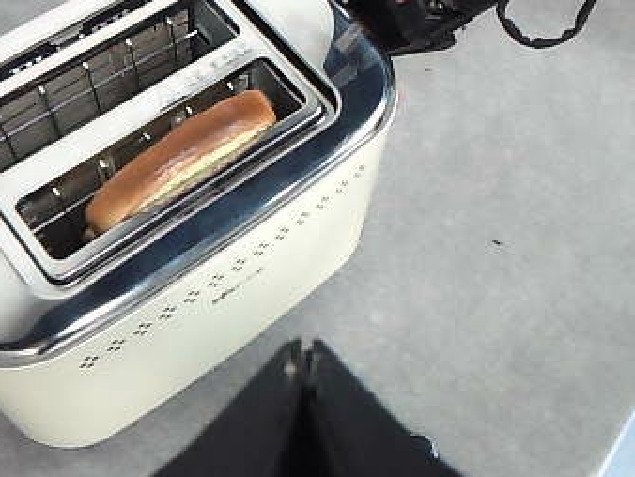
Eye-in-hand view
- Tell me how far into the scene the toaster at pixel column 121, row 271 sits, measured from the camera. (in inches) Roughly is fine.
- The toaster at pixel column 121, row 271 sits about 14 inches away.
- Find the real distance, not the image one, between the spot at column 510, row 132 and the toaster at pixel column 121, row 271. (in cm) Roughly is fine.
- The distance is about 36 centimetres.
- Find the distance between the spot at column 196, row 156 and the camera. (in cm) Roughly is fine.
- It's about 38 centimetres away.
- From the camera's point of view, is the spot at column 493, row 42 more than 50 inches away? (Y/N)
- N.
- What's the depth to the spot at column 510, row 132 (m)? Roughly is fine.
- 0.62 metres, roughly.
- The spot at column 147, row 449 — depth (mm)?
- 507 millimetres from the camera.
